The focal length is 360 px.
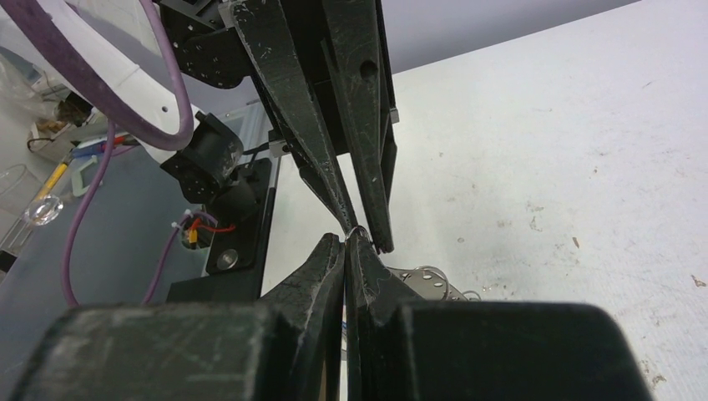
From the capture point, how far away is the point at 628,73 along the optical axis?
0.47 meters

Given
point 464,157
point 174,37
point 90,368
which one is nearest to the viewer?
point 90,368

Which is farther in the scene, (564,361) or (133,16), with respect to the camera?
(133,16)

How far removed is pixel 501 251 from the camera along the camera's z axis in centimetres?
37.3

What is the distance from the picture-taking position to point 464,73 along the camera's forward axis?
584 millimetres

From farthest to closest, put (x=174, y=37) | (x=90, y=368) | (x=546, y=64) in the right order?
(x=546, y=64) → (x=174, y=37) → (x=90, y=368)

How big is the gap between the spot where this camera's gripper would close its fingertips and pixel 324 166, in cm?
3.6

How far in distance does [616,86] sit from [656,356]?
0.35 meters

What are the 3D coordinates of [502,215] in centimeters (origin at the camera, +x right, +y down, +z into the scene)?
(16.6, 1.8, 39.9)

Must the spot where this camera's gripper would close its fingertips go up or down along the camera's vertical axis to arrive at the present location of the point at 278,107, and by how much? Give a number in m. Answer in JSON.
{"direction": "up", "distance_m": 0.059}

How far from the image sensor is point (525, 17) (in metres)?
0.61

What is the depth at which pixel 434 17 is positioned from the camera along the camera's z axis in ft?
2.02

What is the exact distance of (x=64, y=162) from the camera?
820 mm

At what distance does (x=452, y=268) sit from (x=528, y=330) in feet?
1.19

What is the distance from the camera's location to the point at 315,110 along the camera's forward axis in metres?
0.16

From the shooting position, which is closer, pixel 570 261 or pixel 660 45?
pixel 570 261

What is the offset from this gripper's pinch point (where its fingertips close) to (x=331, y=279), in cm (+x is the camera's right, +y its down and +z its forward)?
(-0.2, 0.3, -5.3)

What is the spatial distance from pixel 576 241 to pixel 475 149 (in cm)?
17.0

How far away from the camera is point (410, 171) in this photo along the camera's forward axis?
0.48 meters

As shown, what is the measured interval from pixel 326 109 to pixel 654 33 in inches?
23.00

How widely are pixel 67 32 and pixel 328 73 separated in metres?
0.32

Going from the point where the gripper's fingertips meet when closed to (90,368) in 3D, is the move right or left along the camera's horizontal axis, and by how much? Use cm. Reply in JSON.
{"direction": "left", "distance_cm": 1.9}

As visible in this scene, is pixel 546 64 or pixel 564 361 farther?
pixel 546 64

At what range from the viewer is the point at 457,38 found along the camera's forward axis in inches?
25.14

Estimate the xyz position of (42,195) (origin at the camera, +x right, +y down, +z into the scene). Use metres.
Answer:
(-0.625, -0.008, 0.725)

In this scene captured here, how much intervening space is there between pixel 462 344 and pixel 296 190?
509mm

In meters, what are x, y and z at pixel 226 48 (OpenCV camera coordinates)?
(-0.089, -0.108, 0.257)
